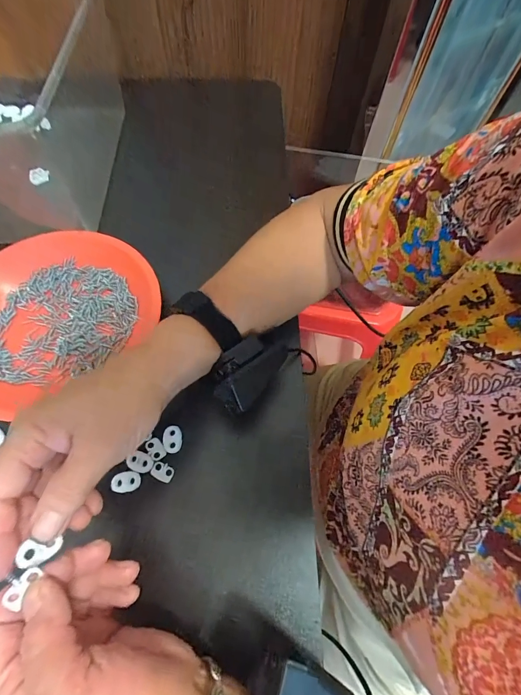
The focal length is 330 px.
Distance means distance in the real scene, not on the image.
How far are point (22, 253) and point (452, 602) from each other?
0.46m

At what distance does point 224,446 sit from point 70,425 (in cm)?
18.0

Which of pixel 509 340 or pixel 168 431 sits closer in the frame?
pixel 509 340

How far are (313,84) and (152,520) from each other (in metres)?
0.85

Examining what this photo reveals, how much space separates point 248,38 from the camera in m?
0.52

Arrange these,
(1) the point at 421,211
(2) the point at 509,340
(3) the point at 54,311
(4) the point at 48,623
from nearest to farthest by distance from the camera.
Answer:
(4) the point at 48,623 < (2) the point at 509,340 < (1) the point at 421,211 < (3) the point at 54,311

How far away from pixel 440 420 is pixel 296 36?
603 millimetres

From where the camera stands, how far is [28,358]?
0.31 metres

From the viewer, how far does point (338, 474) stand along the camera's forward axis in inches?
13.90

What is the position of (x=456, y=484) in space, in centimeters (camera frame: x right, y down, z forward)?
(11.7, 8.2, 20.0)

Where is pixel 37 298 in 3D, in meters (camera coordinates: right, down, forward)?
(-0.227, -0.050, 0.337)

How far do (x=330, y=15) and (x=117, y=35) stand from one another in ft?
0.97

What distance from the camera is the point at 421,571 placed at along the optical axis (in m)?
0.21

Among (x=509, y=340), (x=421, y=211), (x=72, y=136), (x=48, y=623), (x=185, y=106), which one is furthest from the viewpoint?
(x=185, y=106)

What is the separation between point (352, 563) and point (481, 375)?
9.50 inches

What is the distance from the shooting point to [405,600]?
8.88 inches

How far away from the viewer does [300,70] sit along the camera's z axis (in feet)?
2.04

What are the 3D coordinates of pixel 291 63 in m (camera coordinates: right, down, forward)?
(0.057, -0.526, 0.602)

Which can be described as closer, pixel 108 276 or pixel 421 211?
pixel 421 211

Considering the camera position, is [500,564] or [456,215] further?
[456,215]

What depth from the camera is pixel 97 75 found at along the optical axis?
0.42 m

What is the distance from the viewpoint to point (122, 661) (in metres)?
0.16

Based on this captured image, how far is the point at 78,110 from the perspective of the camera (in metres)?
0.46
